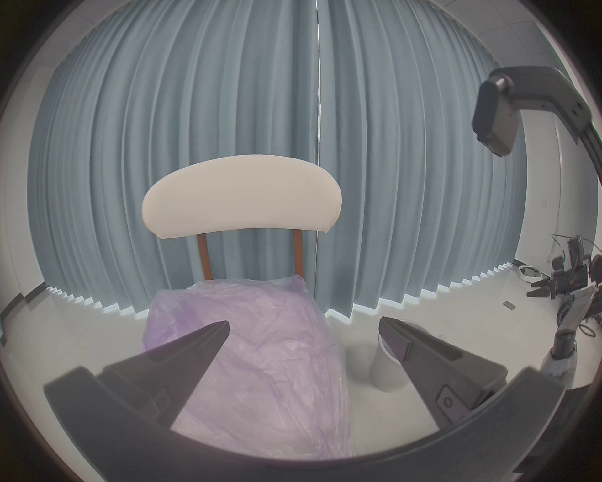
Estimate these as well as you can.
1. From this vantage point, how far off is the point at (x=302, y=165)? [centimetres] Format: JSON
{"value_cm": 37.4}
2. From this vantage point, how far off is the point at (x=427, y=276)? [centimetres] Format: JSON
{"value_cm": 101.3}
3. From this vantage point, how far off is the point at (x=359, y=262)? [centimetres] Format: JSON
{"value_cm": 90.7}
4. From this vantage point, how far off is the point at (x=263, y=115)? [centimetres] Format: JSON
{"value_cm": 55.8}
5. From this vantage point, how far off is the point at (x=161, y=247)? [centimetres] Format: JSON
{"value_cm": 63.5}
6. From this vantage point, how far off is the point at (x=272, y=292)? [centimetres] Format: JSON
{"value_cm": 39.4}
